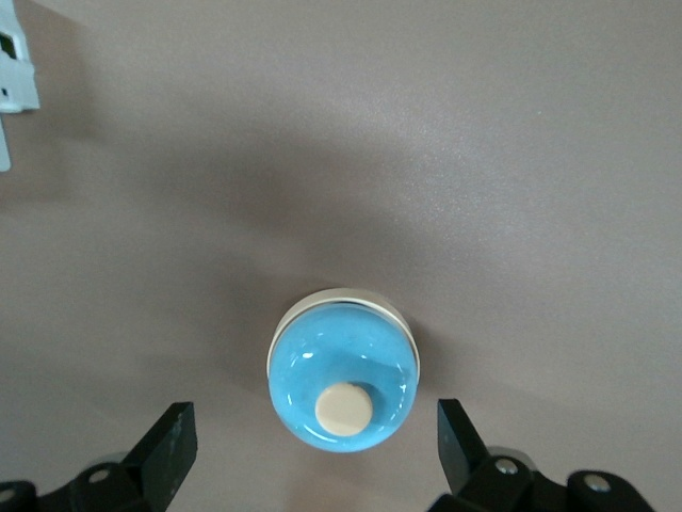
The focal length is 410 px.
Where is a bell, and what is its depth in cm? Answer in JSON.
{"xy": [343, 384], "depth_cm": 14.0}
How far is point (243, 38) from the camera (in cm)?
15.4
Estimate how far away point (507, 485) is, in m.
0.097
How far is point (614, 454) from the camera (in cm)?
18.7
